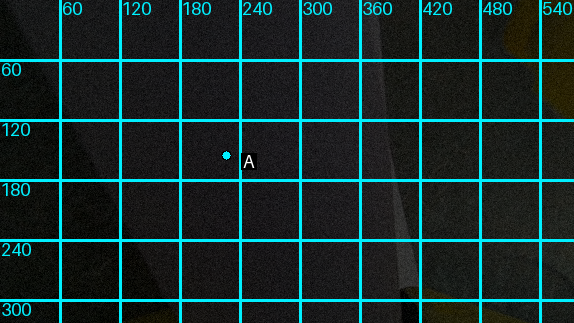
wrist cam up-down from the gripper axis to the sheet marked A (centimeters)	up by 5
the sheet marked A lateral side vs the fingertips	left
